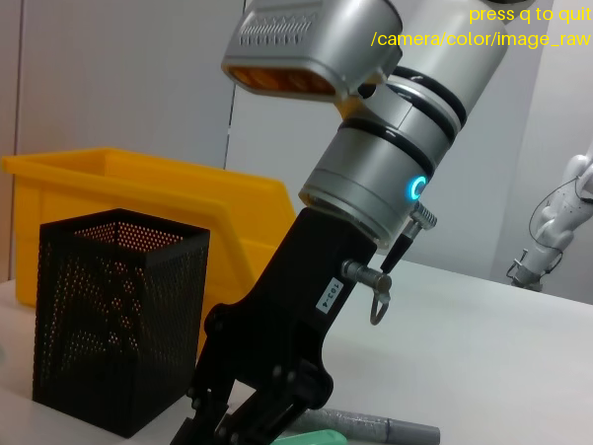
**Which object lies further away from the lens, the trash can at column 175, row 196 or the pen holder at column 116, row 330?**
The trash can

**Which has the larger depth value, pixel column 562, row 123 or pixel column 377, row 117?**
Pixel column 562, row 123

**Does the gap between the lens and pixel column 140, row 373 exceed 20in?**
No

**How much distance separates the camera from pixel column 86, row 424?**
13.6in

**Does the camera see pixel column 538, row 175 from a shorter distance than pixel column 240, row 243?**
No

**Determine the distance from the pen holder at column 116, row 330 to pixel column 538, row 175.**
97.4in

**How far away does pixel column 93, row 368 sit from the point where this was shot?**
13.3in

